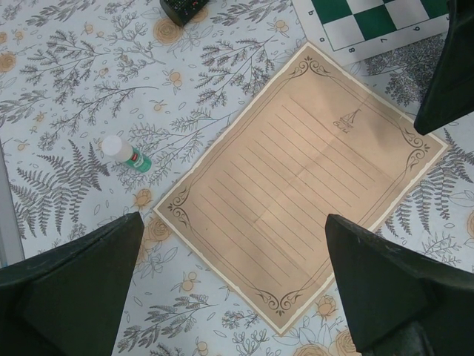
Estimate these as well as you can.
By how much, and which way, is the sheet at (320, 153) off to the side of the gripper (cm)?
Estimate: 9.1 cm to the right.
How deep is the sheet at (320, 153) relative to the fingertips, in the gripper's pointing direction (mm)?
157 mm from the fingertips.
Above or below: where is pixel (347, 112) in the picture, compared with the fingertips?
In the picture, pixel (347, 112) is above the fingertips.
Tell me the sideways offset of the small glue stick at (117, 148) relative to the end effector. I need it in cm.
Close to 10.2 cm to the left.
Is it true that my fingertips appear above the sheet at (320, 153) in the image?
No.
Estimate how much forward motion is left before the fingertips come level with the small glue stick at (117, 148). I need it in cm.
12.0 cm along the approach axis.
